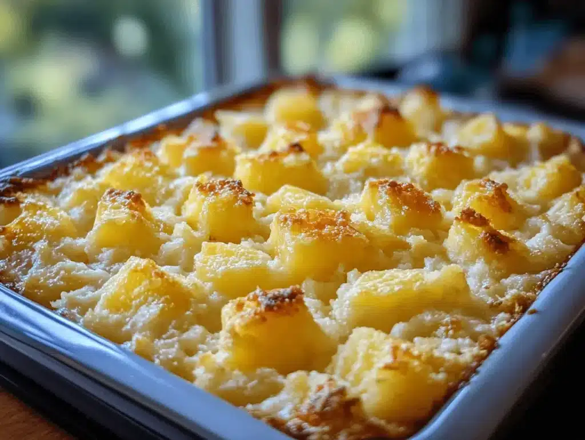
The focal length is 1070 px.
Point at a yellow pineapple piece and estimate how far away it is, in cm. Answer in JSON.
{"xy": [400, 295], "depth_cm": 31.5}
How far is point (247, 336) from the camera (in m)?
0.30
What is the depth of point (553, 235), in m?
0.36
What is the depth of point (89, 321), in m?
0.31
